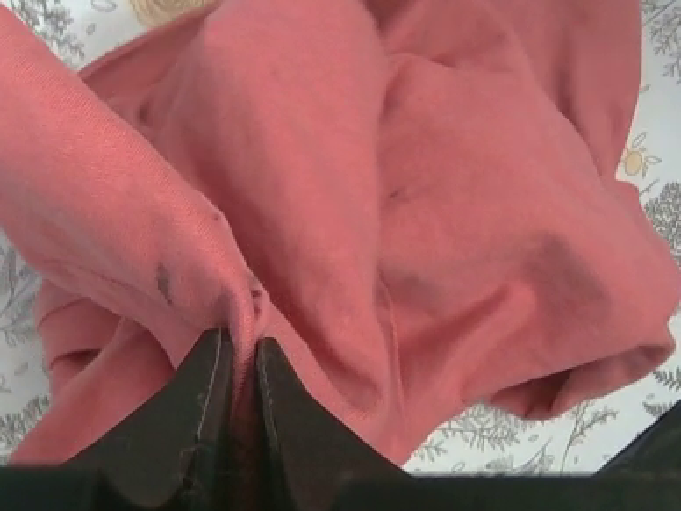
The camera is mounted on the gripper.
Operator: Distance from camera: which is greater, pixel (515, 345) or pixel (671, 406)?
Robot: pixel (671, 406)
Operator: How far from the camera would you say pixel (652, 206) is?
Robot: 16 inches
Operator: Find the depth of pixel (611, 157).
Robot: 14 inches
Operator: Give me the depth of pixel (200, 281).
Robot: 6 inches
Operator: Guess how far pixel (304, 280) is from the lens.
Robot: 8 inches
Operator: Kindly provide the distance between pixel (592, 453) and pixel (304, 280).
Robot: 11 inches
